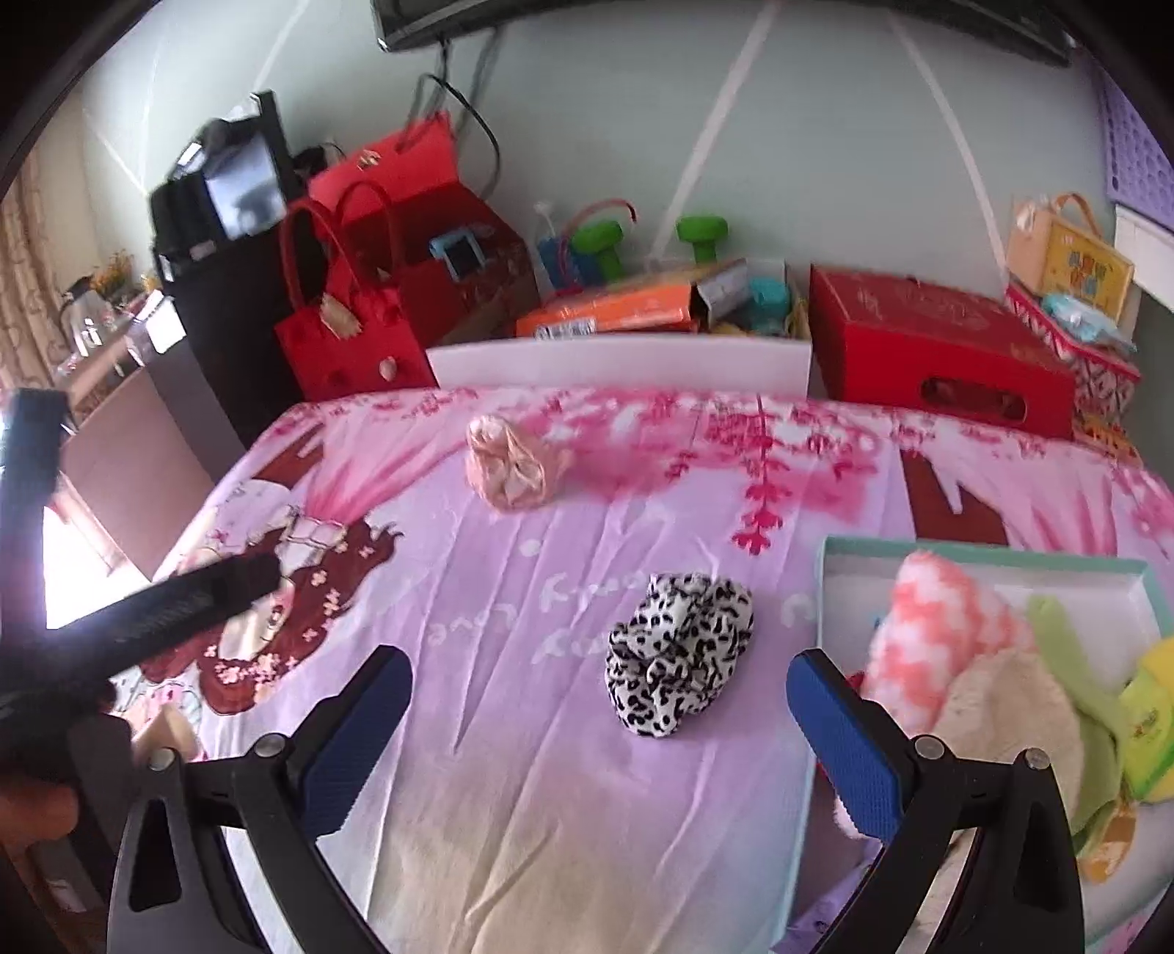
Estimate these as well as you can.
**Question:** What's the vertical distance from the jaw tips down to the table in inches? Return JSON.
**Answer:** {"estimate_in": 3.5}

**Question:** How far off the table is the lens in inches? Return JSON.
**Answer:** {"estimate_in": 8.1}

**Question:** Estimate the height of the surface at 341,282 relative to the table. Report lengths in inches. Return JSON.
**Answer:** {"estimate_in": 5.5}

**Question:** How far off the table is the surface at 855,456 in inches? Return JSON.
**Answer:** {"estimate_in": 0.0}

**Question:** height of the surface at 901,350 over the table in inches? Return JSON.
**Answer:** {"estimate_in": 1.0}

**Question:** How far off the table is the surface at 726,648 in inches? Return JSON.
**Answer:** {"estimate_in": 1.0}

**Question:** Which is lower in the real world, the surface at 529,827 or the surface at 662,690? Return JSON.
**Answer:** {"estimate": "surface at 529,827"}

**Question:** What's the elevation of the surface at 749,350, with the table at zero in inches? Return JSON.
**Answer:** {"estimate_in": 1.1}

